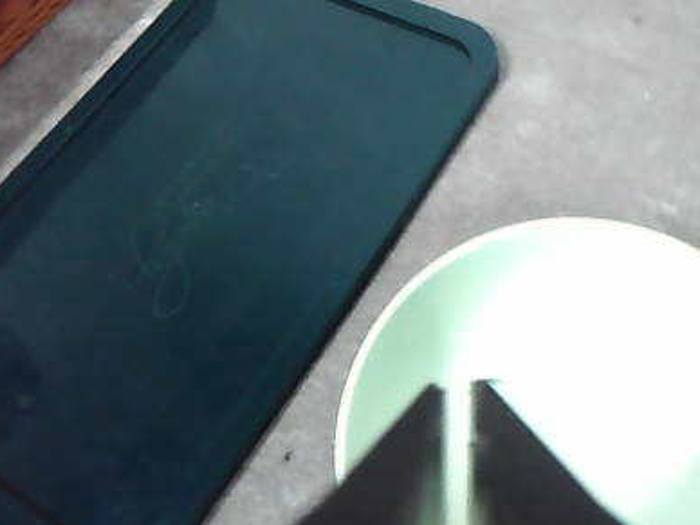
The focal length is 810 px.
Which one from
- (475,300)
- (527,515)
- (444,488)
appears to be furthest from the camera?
(475,300)

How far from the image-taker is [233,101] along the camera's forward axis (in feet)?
1.20

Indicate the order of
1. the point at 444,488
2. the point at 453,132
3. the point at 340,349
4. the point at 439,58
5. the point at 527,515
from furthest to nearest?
the point at 439,58
the point at 453,132
the point at 340,349
the point at 444,488
the point at 527,515

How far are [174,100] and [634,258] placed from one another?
218mm

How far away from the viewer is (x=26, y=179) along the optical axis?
0.36 meters

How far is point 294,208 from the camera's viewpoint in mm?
335

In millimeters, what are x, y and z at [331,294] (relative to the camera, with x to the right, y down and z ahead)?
(-7, 12, 309)

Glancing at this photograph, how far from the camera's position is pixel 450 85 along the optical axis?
0.35 meters

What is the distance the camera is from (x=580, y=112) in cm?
33.4

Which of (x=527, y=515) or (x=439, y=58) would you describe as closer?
(x=527, y=515)

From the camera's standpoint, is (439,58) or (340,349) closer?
(340,349)

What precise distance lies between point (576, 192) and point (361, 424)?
135 millimetres

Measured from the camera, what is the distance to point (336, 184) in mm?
336

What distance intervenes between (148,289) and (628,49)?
0.739ft

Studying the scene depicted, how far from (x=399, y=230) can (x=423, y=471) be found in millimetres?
232

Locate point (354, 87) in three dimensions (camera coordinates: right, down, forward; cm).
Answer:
(0.2, -7.7, 35.9)

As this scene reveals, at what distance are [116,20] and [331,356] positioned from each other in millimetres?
213

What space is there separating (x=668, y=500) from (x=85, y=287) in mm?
228

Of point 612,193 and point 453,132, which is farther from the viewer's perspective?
point 453,132

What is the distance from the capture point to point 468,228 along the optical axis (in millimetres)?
320

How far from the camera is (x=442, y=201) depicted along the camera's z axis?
1.076ft

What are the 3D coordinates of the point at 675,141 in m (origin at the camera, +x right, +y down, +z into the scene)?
(0.133, -0.049, 0.319)

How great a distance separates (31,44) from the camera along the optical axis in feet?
1.35
